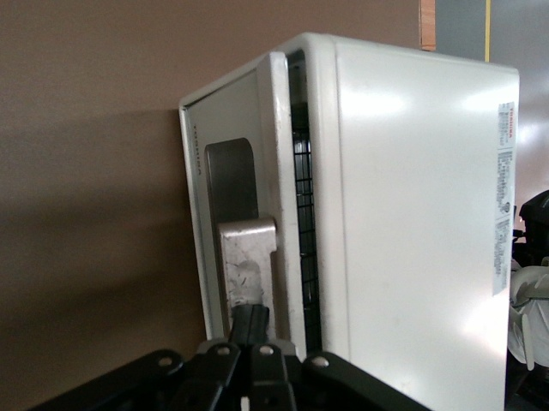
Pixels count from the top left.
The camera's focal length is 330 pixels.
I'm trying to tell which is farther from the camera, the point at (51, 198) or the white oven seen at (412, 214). the point at (51, 198)
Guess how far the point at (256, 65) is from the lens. approximately 0.164 m
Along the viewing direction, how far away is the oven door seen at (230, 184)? approximately 0.245 m
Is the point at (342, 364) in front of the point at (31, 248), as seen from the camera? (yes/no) yes
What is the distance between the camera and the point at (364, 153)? approximately 0.156 m
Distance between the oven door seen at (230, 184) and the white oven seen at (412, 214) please approximately 0.128 m
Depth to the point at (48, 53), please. approximately 0.250 m
